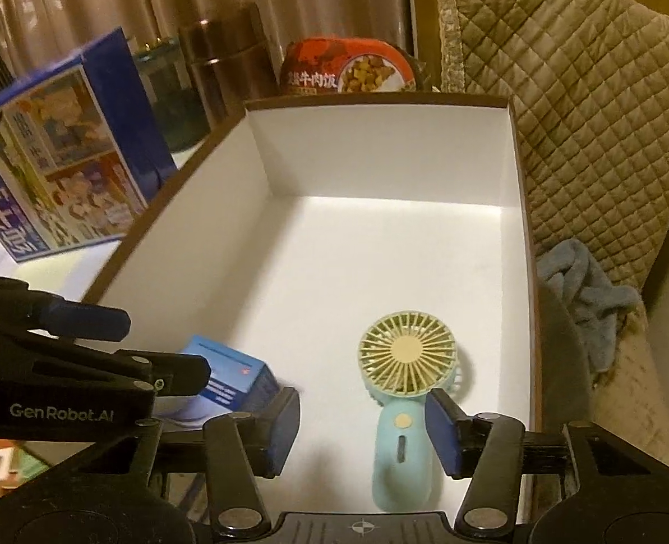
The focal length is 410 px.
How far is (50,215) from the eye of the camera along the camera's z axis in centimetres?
42.7

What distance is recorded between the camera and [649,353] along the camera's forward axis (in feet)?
1.845

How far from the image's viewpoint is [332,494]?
233mm

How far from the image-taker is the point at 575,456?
0.066 meters

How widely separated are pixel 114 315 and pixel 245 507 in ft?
0.612

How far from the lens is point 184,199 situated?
0.308 m

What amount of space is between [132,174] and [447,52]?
0.403m

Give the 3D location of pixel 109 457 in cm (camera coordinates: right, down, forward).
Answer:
(-4.8, 3.7, 7.2)

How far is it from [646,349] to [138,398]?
752 millimetres

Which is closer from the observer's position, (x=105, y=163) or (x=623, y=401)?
(x=105, y=163)

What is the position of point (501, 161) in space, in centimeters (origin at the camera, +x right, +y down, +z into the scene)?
(14.7, -10.0, 34.5)

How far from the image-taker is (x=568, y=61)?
0.434m

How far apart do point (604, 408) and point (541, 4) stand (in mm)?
581

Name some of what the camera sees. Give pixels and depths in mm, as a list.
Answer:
- blue cloth (581, 291): 543 mm
- brown flask (229, 59): 465 mm
- white-lined box (381, 150): 375 mm
- blue illustrated carton (56, 155): 369 mm
- pale blue handheld fan (406, 403): 236 mm
- red meal tub (353, 68): 460 mm

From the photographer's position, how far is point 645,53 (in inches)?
15.37

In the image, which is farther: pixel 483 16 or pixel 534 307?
pixel 483 16

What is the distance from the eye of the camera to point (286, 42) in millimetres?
1291

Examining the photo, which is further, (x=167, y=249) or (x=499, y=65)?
(x=499, y=65)
